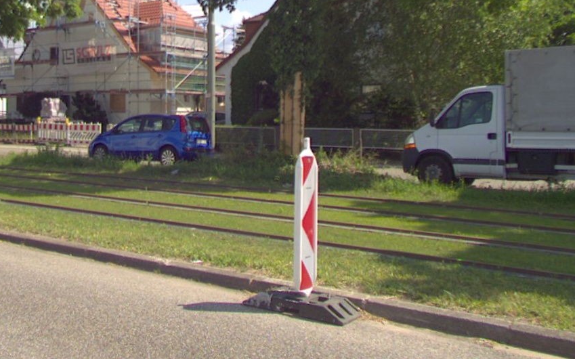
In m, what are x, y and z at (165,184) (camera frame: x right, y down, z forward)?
(-2.70, 0.14, 14.95)

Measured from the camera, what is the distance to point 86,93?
3852 cm

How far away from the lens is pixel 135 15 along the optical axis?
132ft

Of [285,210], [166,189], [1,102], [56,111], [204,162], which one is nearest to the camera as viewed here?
[285,210]

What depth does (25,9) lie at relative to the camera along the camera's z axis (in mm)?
29989

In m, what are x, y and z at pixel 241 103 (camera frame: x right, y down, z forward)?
(-2.25, -3.53, 33.26)

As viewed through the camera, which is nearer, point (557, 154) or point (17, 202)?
point (17, 202)

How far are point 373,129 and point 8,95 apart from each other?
2701 cm

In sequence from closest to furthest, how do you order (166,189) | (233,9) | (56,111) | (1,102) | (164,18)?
1. (166,189)
2. (233,9)
3. (56,111)
4. (164,18)
5. (1,102)

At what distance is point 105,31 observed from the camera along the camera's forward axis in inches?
1475

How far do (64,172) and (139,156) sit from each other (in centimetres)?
255

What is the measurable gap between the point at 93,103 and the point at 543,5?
23.8 metres

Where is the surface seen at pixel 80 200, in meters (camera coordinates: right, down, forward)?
(-3.63, 0.41, 11.68)

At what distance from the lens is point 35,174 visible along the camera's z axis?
16.7 metres

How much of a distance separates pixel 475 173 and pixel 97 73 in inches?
1045

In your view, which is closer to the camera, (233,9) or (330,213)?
(330,213)

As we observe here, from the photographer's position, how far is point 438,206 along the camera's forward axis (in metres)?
12.0

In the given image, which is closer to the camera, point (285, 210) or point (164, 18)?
point (285, 210)

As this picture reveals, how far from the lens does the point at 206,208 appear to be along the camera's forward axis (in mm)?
11033

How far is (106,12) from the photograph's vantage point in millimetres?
37861

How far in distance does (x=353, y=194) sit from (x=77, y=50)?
92.4 ft

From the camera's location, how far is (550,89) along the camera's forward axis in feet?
46.5

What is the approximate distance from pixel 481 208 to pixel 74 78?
105 feet
